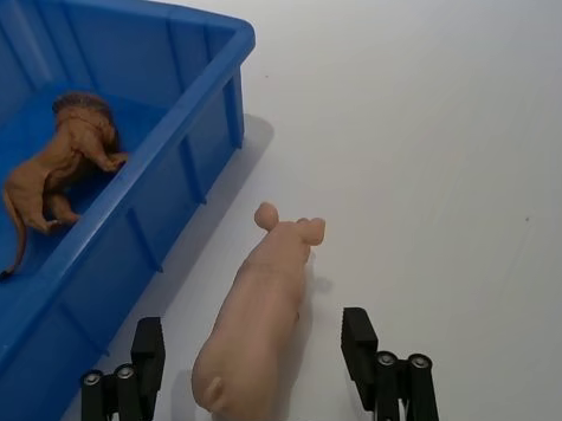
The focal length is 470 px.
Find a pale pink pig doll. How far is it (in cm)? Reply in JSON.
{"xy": [258, 310], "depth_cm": 17.1}
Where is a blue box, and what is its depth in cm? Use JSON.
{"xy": [135, 13], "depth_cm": 26.3}
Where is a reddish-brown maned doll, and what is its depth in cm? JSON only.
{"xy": [57, 166], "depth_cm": 24.8}
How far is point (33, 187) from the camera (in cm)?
24.0
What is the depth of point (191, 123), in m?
0.208
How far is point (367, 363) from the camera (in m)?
0.151
